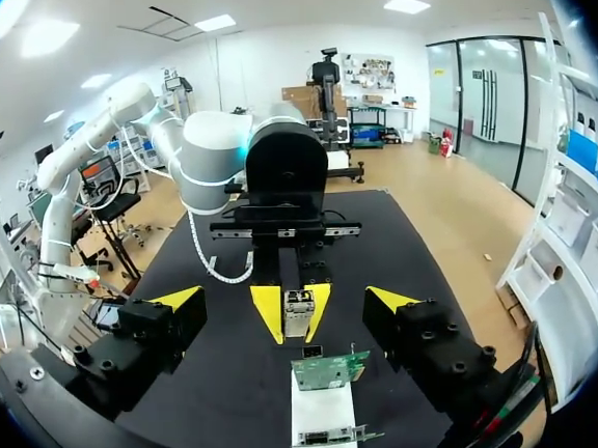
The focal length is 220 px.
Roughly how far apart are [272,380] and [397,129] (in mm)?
4533

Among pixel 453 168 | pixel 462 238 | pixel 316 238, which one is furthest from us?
pixel 453 168

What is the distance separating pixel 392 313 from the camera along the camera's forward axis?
0.263 ft

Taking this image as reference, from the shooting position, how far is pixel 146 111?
1.278ft

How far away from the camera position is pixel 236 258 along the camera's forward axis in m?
0.48

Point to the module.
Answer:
(299,312)

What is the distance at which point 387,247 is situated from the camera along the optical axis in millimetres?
461

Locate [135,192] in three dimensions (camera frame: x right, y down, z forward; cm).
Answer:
(-169.7, -31.0, 180.3)

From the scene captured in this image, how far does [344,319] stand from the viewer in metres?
0.33

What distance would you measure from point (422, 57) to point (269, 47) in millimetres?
3069

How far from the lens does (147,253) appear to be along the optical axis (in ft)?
5.72

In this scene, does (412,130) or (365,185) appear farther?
(412,130)

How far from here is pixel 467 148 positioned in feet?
10.09

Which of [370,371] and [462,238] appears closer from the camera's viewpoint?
[370,371]

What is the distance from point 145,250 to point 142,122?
1879mm

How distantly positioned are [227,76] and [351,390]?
4374 millimetres

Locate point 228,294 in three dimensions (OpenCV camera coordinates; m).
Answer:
(-0.134, 0.137, 0.394)

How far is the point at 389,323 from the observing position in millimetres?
82
